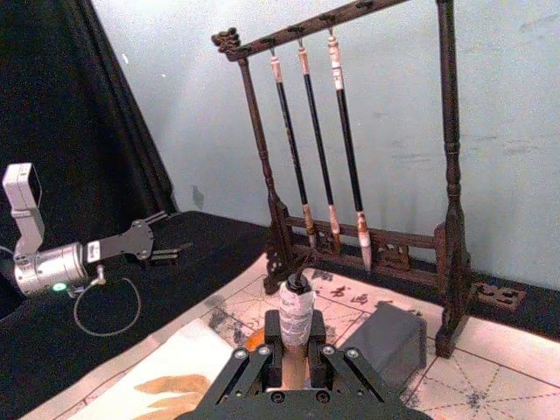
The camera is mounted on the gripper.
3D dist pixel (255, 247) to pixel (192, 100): 377 mm
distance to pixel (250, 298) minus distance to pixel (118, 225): -501 mm
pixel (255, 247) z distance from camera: 702 mm
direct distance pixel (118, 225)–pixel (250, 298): 672 mm
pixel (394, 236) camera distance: 391 mm
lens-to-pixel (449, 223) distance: 335 mm
